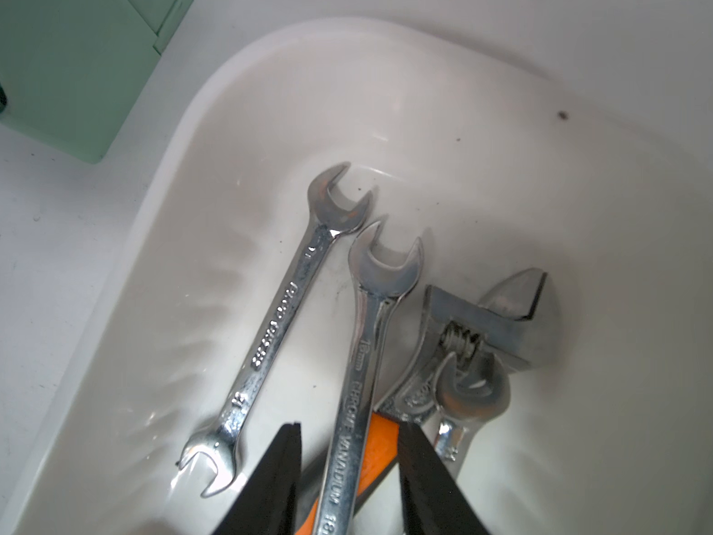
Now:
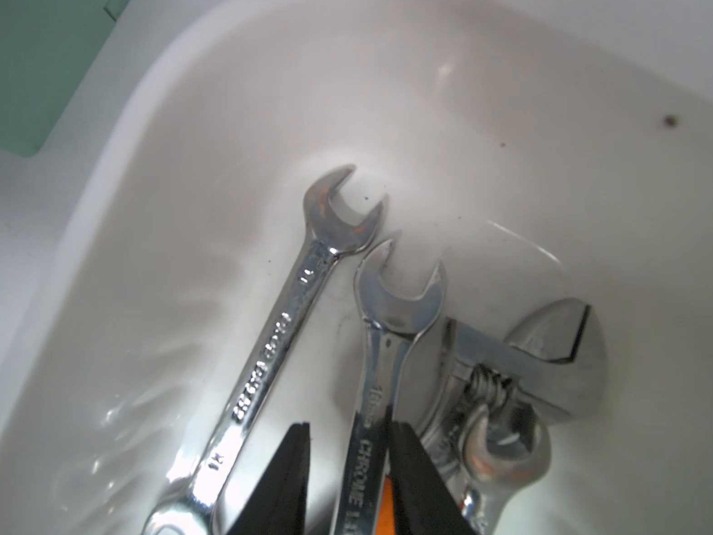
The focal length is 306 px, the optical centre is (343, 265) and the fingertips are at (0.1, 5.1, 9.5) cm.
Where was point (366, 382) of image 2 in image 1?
[357, 336]
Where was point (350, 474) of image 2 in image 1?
[344, 408]
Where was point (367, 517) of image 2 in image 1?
[357, 441]
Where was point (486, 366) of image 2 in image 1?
[457, 323]
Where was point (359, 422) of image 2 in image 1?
[351, 367]
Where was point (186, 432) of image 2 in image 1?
[215, 377]
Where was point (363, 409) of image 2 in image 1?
[354, 357]
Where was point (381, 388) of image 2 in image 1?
[369, 340]
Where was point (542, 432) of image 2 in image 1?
[503, 377]
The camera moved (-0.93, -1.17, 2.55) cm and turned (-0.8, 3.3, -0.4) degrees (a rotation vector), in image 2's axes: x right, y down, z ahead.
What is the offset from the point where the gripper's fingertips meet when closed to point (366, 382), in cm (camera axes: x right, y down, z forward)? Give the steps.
Same point in image 1: (357, 336)
Lens distortion: small
With the camera's turn undone = (357, 336) rotated by (0.8, -3.3, 0.4) degrees = (339, 331)
Parallax in y = 331 - 382 = -51 px
Pixels from centre = 331 - 265 = 66 px
Depth = (focal length · move down - pixels from centre · move ahead) / parallax = (306 · (-1.17) - 66 · 2.55) / (-51) = (-358.02 - 168.3) / (-51) = -526.32 / (-51) = 10.3 cm
Right of the camera ≈ 0.8 cm
Down from the camera ≈ 3.7 cm
From the fingertips = (right, down, depth) - fingertips = (0.8, 3.7, 10.3) - (0.1, 5.1, 9.5) = (0.7, -1.4, 0.8) cm
Is that point where the fingertips would close? maybe
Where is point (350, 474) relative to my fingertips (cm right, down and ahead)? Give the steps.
Same point in image 1: (344, 408)
Lens distortion: small
With the camera's turn undone = (344, 408) rotated by (0.8, -3.3, 0.4) degrees = (325, 403)
Parallax in y = 403 - 474 = -71 px
Pixels from centre = 403 - 265 = 138 px
Depth = (focal length · move down - pixels from centre · move ahead) / parallax = (306 · (-1.17) - 138 · 2.55) / (-71) = (-358.02 - 351.9) / (-71) = -709.92 / (-71) = 10.0 cm
Right of the camera ≈ 0.2 cm
Down from the camera ≈ 6.4 cm
From the fingertips = (right, down, depth) - fingertips = (0.2, 6.4, 10.0) - (0.1, 5.1, 9.5) = (0.1, 1.3, 0.5) cm
Is that point where the fingertips would close? maybe
